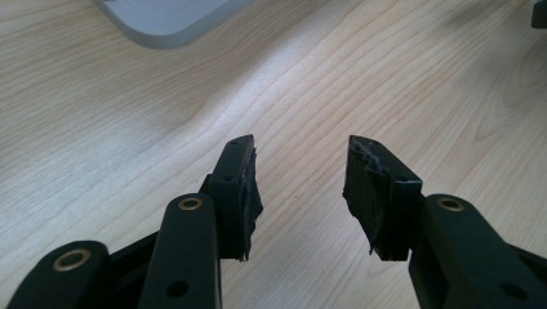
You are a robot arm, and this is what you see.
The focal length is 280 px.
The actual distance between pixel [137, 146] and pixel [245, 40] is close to 8 cm.
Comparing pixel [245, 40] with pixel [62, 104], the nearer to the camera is pixel [62, 104].
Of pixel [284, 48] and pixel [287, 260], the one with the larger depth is pixel [284, 48].
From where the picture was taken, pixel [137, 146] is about 13 cm away.
